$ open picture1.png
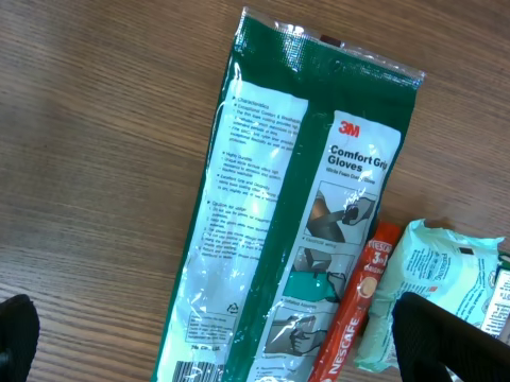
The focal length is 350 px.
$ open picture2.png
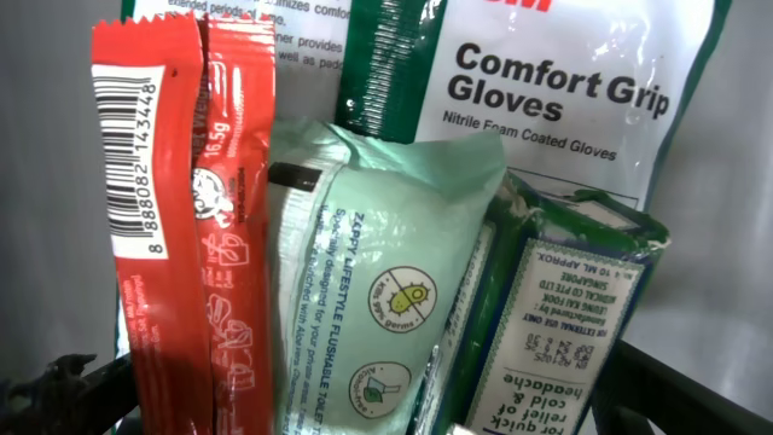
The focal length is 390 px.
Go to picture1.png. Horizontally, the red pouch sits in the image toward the right.
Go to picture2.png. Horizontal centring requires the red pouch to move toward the right.
